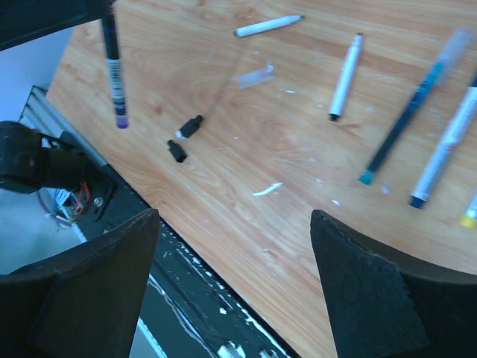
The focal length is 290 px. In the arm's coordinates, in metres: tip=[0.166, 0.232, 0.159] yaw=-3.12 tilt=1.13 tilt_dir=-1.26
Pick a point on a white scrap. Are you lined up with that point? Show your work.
White scrap: pixel (267, 190)
Going straight down, the gripper lands at: (311, 222)
Gap right in the image ≈ -0.044 m
Gap up in the image ≈ 0.034 m
Image right, in the arm's axes = (cos(yaw), sin(yaw)) = (cos(-3.12), sin(-3.12)) = (-1.000, -0.022)
Image up, in the arm's axes = (-sin(yaw), cos(yaw)) = (0.022, -1.000)
Move = gap right × image right + gap up × image up = -0.044 × (-1.000, -0.022) + 0.034 × (0.022, -1.000) = (0.045, -0.033) m
Goal = tip + move = (0.166, 0.232) + (0.045, -0.033) = (0.211, 0.199) m
Distance to move = √(0.045² + (-0.033)²) = 0.056 m
Lined up (within 0.02 m)? 0.056 ≥ 0.02, so no
